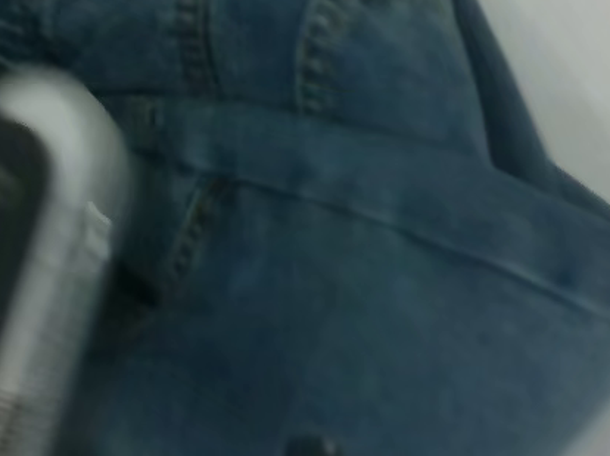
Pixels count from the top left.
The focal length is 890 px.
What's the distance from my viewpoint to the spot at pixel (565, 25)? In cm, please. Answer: The z-distance from the camera to the spot at pixel (565, 25) is 31.2 centimeters.
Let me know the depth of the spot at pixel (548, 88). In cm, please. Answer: From where the picture was taken, the spot at pixel (548, 88) is about 30.8 centimeters away.
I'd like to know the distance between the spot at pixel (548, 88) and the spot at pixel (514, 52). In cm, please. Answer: The actual distance between the spot at pixel (548, 88) and the spot at pixel (514, 52) is close to 1.9 centimeters.
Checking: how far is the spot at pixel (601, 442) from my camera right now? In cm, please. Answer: The depth of the spot at pixel (601, 442) is 27.9 centimeters.
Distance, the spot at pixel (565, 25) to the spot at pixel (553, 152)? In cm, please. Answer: Going straight from the spot at pixel (565, 25) to the spot at pixel (553, 152) covers 4.4 centimeters.
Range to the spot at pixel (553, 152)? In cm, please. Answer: The depth of the spot at pixel (553, 152) is 30.3 centimeters.
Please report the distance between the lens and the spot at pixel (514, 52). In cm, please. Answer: The picture puts the spot at pixel (514, 52) at a depth of 31.8 centimeters.
